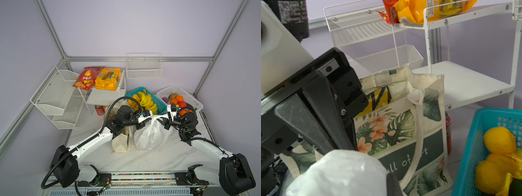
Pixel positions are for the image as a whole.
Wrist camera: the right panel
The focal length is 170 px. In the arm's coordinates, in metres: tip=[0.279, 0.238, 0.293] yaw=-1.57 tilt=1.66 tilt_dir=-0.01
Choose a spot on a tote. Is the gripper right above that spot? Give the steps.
Tote: at (405, 131)
Going straight down, the gripper lands at: (381, 184)
Error right in the image ≈ 0.029 m
Error up in the image ≈ 0.197 m
Image right, in the arm's axes = (cos(yaw), sin(yaw)) = (cos(-1.57), sin(-1.57)) = (0.001, -1.000)
Image up, in the arm's axes = (-sin(yaw), cos(yaw)) = (1.000, 0.001)
Move = error right × image right + error up × image up = 0.029 × (0.001, -1.000) + 0.197 × (1.000, 0.001) = (0.197, -0.029) m
Target = tip + move = (0.279, 0.238) + (0.197, -0.029) = (0.476, 0.209) m
Length of the move = √(0.197² + (-0.029)²) = 0.199 m
Lined up (within 0.02 m)? 0.199 ≥ 0.02, so no
